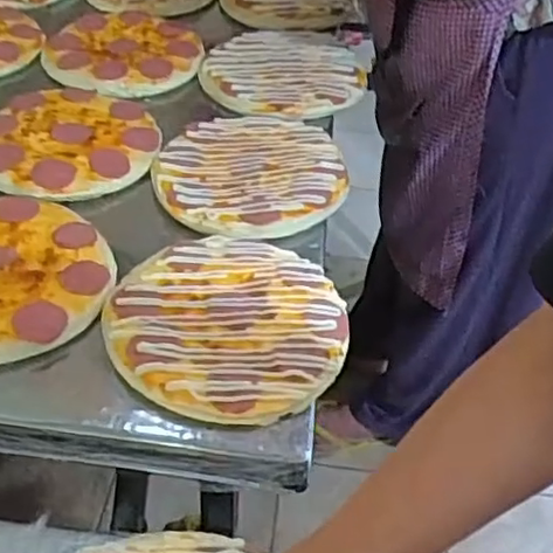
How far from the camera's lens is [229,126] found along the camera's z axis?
82.9 centimetres

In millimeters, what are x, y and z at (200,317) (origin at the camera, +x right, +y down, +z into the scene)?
(-63, 34, 612)

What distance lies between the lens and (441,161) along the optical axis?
0.94 m

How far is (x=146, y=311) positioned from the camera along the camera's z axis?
0.61 meters

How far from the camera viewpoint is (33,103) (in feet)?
2.76

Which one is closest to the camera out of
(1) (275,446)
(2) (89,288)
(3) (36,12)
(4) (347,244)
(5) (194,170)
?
(1) (275,446)

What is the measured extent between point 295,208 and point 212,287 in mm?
135

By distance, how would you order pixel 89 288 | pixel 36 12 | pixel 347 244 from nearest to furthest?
pixel 89 288 → pixel 36 12 → pixel 347 244

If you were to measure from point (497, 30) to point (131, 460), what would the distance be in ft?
2.02

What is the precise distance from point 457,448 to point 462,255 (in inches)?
27.94

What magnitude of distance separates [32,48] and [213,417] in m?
0.64

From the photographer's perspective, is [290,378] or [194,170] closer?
[290,378]

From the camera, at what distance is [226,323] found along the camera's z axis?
60.9 centimetres

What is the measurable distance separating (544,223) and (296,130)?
416 mm

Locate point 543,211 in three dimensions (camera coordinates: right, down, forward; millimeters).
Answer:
(369, -91, 1019)

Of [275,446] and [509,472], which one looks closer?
[509,472]

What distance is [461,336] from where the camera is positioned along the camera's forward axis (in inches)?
44.61

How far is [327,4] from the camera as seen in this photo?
3.414 ft

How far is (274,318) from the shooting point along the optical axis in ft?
2.01

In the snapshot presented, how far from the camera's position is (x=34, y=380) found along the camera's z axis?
59.2 centimetres

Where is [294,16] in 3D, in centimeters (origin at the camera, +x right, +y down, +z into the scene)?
(2.5, -36.4, 101.9)

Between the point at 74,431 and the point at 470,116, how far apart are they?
61.0cm

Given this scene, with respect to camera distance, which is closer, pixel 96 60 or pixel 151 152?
pixel 151 152
